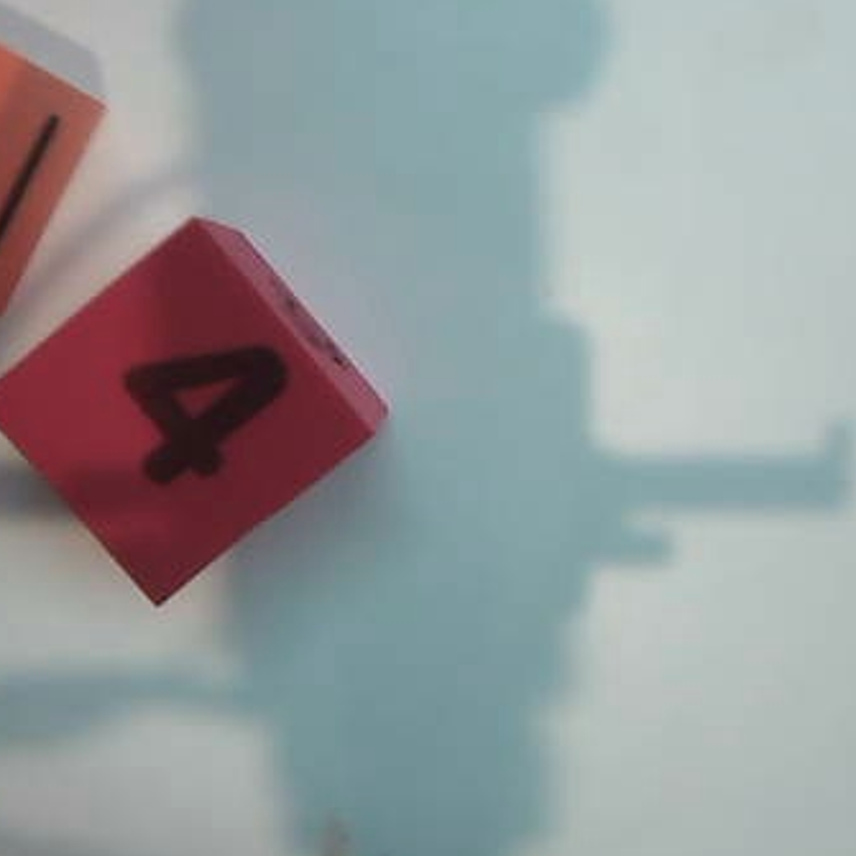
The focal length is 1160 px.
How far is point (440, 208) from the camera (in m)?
0.251
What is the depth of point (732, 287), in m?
0.255
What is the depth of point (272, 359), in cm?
20.4
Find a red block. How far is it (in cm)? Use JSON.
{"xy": [187, 402], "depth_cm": 20.4}
